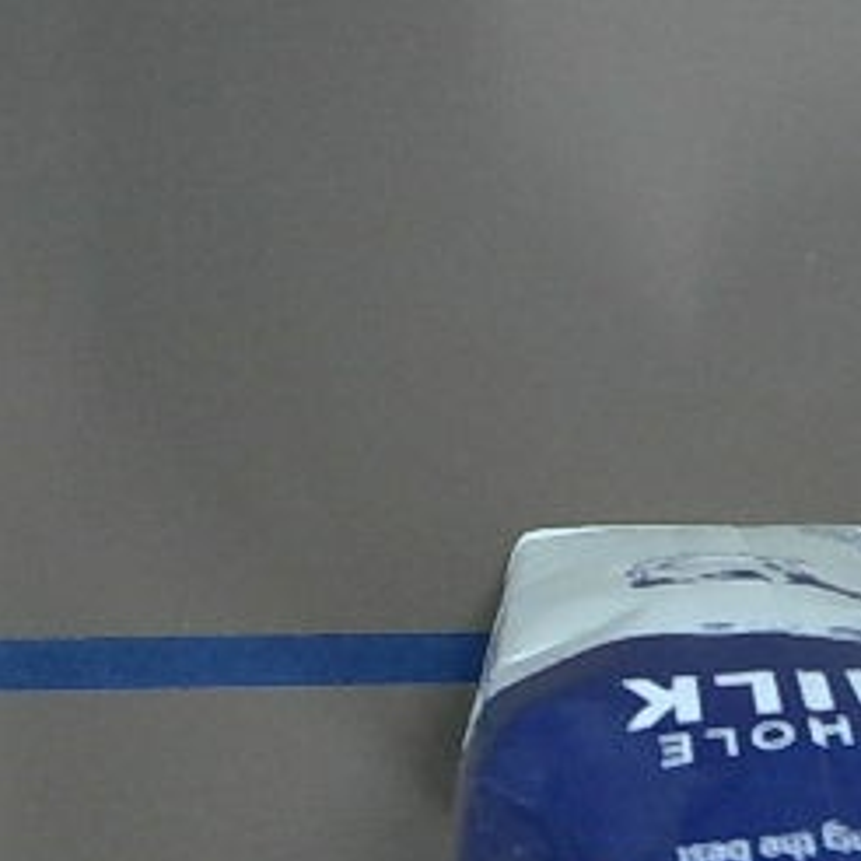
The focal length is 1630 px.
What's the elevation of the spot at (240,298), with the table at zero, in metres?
0.000 m.
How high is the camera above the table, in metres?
0.320 m.
